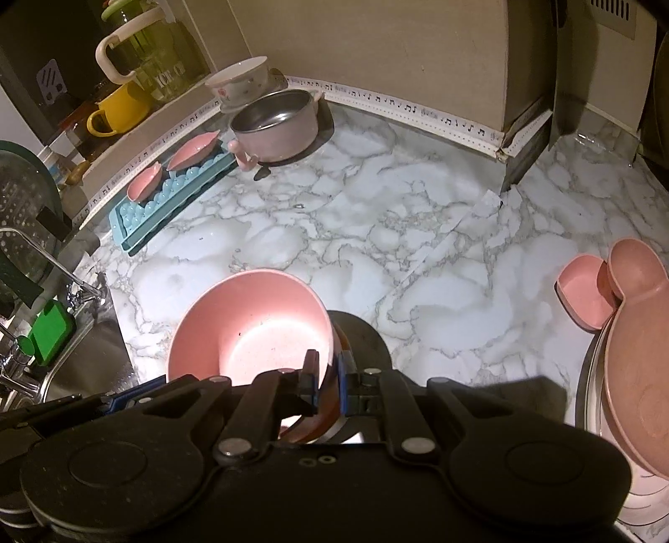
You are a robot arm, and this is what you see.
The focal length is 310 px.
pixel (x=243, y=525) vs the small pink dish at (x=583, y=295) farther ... the small pink dish at (x=583, y=295)
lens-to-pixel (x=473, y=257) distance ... 27.5 centimeters
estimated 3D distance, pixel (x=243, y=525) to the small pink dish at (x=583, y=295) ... 31.5 centimeters
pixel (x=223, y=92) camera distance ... 40.6 centimeters
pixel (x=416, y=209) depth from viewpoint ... 32.1 centimeters
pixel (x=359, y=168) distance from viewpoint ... 37.9 centimeters
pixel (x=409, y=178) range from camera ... 34.9 centimeters
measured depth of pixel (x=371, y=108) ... 35.6 centimeters
